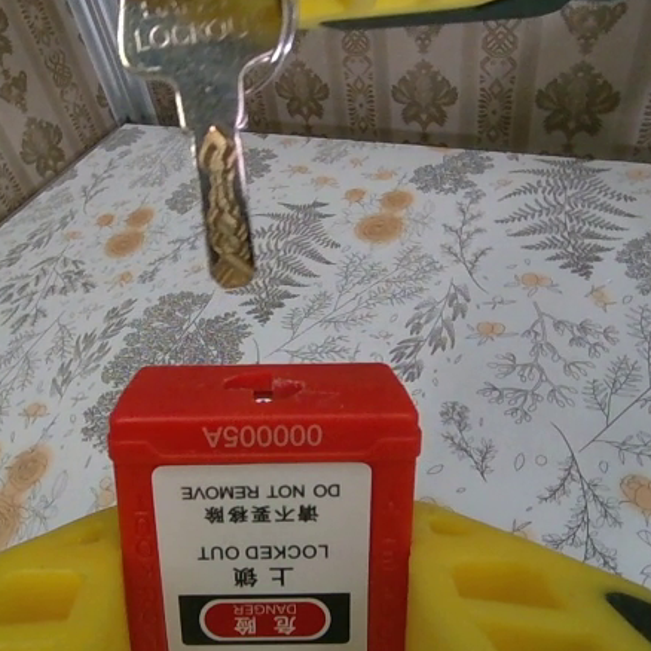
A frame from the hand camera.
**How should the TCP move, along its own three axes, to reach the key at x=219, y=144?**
left 0.7 centimetres, then up 5.9 centimetres, then forward 1.6 centimetres

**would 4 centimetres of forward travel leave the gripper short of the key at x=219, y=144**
no

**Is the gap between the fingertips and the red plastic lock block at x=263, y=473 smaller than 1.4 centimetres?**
no

